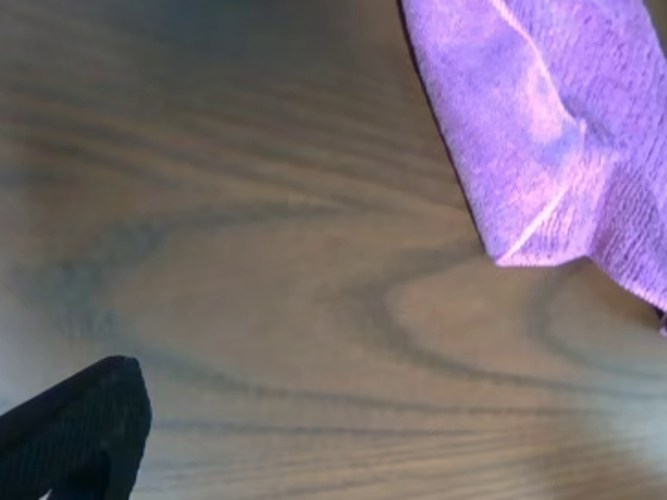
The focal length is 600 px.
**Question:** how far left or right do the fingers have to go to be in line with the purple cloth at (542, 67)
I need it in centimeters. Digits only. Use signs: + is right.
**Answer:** 5.9

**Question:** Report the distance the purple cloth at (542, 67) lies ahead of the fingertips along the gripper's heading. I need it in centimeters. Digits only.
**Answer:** 19.0

